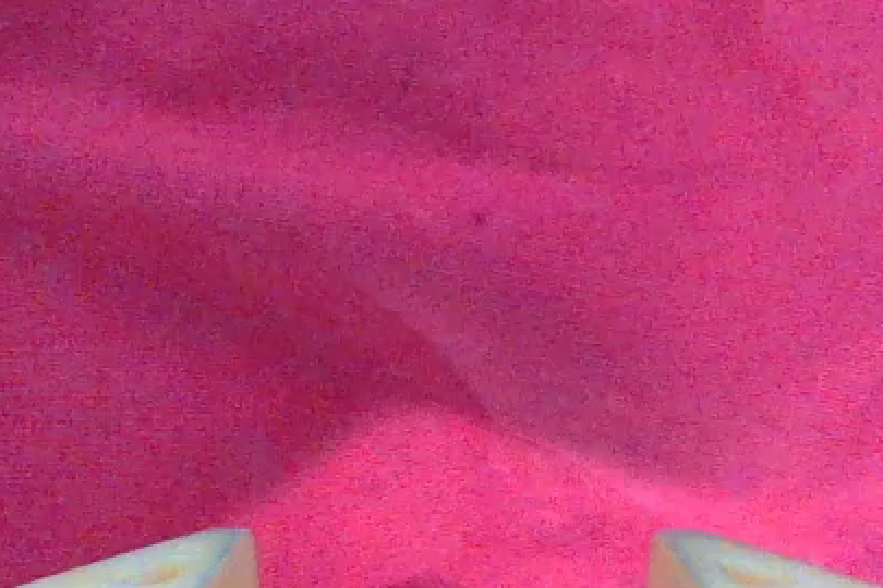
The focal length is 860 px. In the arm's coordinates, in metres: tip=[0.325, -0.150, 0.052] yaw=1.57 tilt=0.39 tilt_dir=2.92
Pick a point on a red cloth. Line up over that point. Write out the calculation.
Red cloth: at (463, 160)
Spot straight below the gripper: (430, 415)
Gap right in the image ≈ 0.005 m
Gap up in the image ≈ 0.039 m
Image right, in the arm's axes = (cos(yaw), sin(yaw)) = (cos(1.57), sin(1.57)) = (0.001, 1.000)
Image up, in the arm's axes = (-sin(yaw), cos(yaw)) = (-1.000, 0.001)
Move = gap right * image right + gap up * image up = 0.005 * (0.001, 1.000) + 0.039 * (-1.000, 0.001) = (-0.039, 0.005) m
New position = tip + move = (0.325, -0.150) + (-0.039, 0.005) = (0.286, -0.145) m
Length of the move = sqrt((-0.039)^2 + 0.005^2) = 0.039 m
Lined up to begin with (within 0.02 m)? 0.039 >= 0.02, so no
